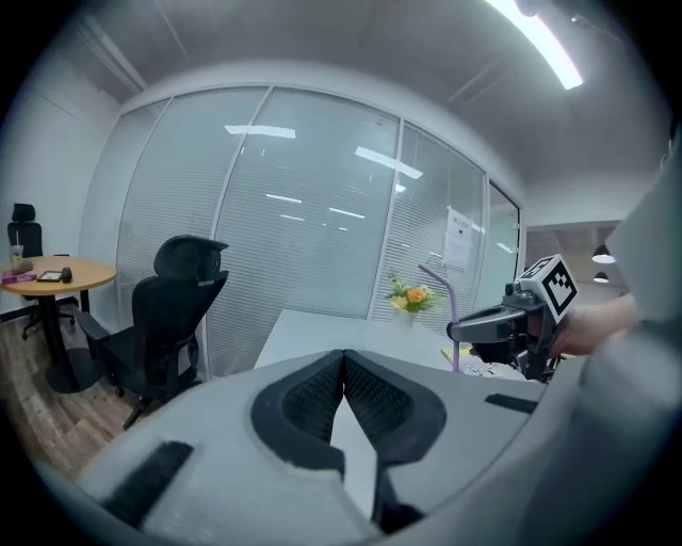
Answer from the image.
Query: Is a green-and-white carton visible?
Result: nope
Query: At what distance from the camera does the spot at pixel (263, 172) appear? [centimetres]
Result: 88.0 centimetres
